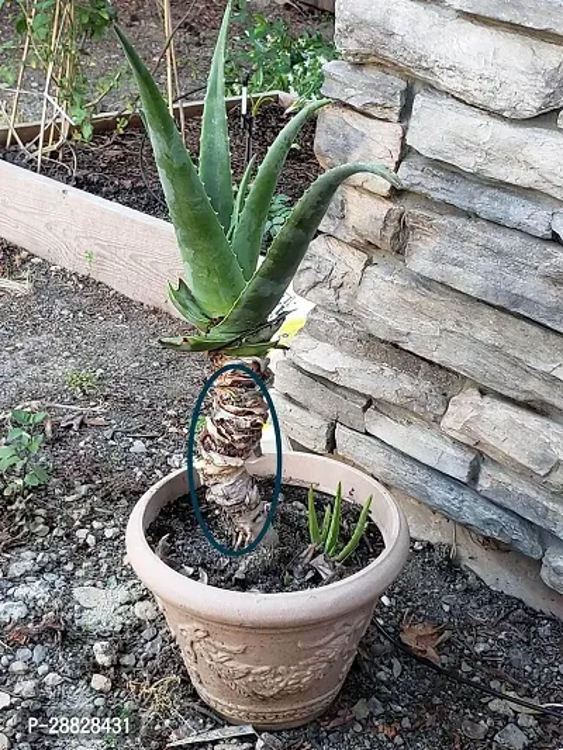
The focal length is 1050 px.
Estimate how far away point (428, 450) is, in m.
2.197
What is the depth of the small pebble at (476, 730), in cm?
191.0
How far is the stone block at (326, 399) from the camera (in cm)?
237.1
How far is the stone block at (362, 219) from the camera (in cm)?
212.1
